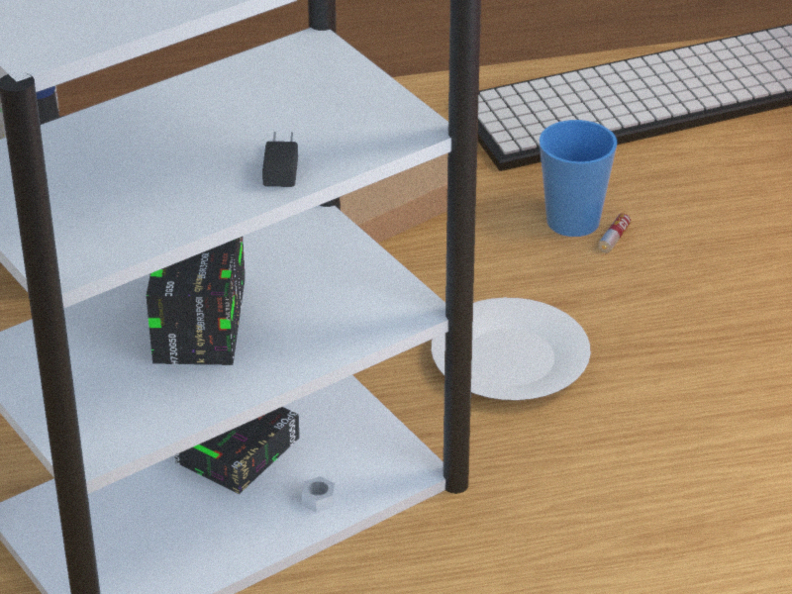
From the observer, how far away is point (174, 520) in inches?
68.63

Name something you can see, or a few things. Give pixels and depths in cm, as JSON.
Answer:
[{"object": "box", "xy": [243, 449], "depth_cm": 176.7}, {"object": "plate", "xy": [522, 348], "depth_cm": 192.5}]

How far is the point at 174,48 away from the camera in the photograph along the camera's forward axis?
4.023 metres

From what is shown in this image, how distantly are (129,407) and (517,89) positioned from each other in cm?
78.3

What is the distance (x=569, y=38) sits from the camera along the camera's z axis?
4.047m

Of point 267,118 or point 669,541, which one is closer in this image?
point 267,118

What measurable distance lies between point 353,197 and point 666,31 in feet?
6.972

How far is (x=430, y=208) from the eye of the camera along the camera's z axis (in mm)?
2077

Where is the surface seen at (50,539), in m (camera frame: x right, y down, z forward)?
(-0.280, 0.197, 1.727)

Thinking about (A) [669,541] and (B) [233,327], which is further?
(A) [669,541]

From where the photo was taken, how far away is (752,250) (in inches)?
80.51

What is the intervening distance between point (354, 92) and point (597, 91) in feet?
2.196

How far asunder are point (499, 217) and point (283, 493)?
44.7 centimetres

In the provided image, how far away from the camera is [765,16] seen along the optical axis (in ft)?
13.474

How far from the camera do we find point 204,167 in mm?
1535

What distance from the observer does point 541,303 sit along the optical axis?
1959 millimetres

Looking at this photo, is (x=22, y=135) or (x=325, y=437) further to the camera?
(x=325, y=437)

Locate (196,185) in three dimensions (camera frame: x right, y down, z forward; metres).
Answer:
(-0.143, -0.080, 1.518)
